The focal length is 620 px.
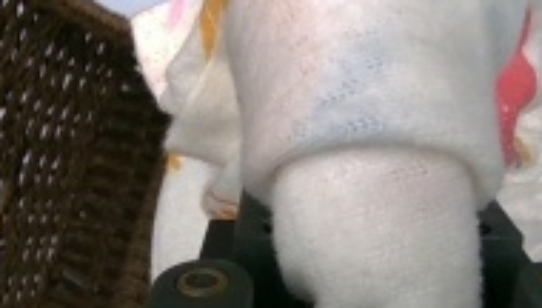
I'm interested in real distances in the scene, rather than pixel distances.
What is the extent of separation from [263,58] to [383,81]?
18 mm

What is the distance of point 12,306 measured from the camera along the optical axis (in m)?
0.342

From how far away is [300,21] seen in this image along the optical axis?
0.262 feet

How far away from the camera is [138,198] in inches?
14.10

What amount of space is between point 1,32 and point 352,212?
0.793ft

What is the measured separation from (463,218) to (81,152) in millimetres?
309

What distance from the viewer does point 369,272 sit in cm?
7.3

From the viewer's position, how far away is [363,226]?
0.240 ft

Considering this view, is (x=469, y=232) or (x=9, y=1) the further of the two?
(x=9, y=1)

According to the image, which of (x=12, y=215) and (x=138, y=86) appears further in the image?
(x=138, y=86)

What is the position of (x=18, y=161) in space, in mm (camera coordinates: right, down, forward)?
(-123, 4, 311)

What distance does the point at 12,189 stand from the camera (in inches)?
12.32

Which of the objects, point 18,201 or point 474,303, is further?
point 18,201

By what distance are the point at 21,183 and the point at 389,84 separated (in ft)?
0.920

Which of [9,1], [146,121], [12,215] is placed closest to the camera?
[9,1]

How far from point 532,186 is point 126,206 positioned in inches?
10.56

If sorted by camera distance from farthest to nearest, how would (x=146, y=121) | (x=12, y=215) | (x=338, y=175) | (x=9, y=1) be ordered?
(x=146, y=121), (x=12, y=215), (x=9, y=1), (x=338, y=175)

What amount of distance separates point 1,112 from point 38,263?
0.102m

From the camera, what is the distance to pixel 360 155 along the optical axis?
0.075 metres

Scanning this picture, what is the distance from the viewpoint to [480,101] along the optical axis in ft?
0.264

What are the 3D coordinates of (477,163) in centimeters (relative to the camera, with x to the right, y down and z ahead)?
(2.7, 0.1, 7.9)

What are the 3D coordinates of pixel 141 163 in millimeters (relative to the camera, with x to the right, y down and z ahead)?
(-73, 6, 358)

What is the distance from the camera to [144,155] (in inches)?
14.13
